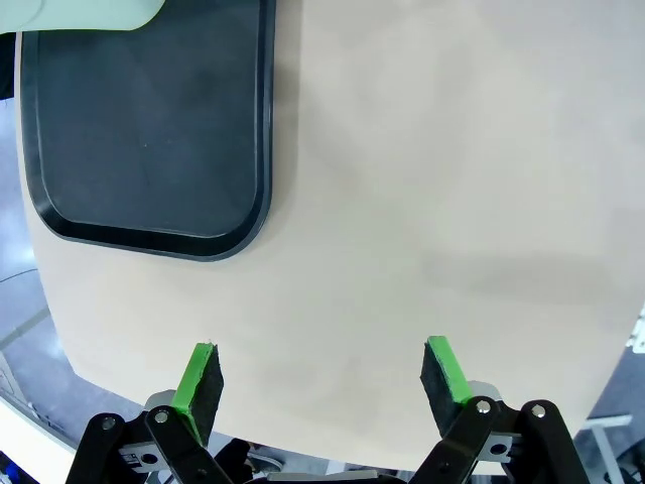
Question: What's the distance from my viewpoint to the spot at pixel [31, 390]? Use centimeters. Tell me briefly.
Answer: Roughly 238.9 cm from the viewpoint.

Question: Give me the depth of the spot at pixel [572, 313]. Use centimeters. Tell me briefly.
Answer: 22.3 cm.

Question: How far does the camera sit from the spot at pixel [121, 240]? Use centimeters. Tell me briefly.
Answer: Somewhere near 27.1 cm.

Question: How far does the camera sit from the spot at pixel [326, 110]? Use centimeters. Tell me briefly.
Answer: It's 21.4 cm away.

